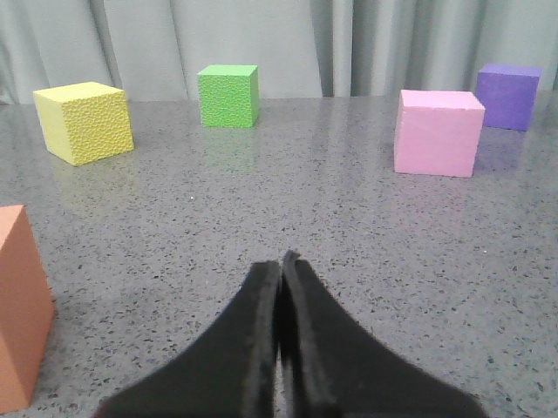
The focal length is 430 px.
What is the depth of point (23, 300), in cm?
17.9
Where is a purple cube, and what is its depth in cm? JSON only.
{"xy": [506, 87], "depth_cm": 46.7}
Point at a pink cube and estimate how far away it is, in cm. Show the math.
Pixel: (438, 125)
Endpoints: (436, 174), (441, 91)
Span in pixels = sqrt((441 - 436)^2 + (174 - 91)^2) = 83 px
Physical span ≈ 7.4 cm
Distance = focal length * physical span / span in pixels = 430 * 7.4 / 83 = 38.3 cm
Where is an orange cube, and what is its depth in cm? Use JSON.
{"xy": [26, 302], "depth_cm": 18.2}
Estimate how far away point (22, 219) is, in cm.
19.0
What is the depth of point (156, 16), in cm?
56.3
